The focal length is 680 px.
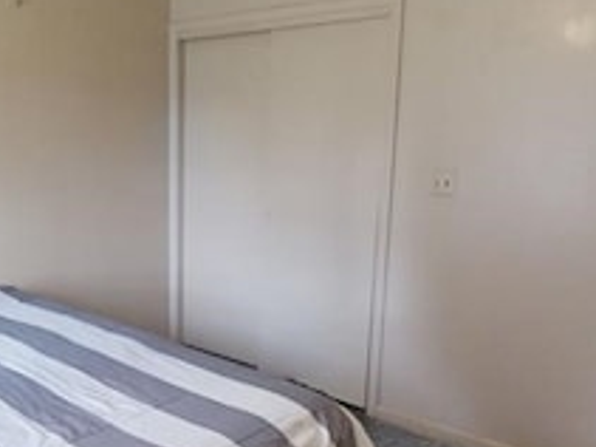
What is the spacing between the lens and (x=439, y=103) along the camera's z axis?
2977 mm

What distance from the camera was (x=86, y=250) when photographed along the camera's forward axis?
338cm

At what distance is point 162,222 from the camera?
3.81m

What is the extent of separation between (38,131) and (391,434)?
213 centimetres

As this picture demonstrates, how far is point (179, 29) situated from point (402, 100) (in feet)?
4.36

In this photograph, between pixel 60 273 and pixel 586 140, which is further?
pixel 60 273

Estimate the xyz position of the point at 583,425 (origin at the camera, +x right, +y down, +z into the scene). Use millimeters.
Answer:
(1015, 767, 2821)

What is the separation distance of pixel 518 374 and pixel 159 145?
208 centimetres

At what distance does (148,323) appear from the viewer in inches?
150

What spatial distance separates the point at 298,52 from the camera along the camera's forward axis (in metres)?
3.36

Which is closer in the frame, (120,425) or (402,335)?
(120,425)

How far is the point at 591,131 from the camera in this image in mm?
2702

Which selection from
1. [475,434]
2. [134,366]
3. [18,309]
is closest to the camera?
[134,366]

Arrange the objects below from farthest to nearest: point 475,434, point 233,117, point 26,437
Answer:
point 233,117 → point 475,434 → point 26,437

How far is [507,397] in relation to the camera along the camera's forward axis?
2.96 metres

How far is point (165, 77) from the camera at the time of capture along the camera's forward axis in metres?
3.71

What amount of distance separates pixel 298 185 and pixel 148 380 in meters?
1.67

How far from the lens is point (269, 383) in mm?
1962

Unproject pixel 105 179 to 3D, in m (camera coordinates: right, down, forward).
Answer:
(-1.03, -0.23, 3.43)

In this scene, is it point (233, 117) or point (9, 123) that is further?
point (233, 117)

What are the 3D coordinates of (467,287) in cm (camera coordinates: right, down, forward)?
(64, 27, 300)

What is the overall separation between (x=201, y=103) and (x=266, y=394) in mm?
2193

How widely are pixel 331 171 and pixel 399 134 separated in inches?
15.0
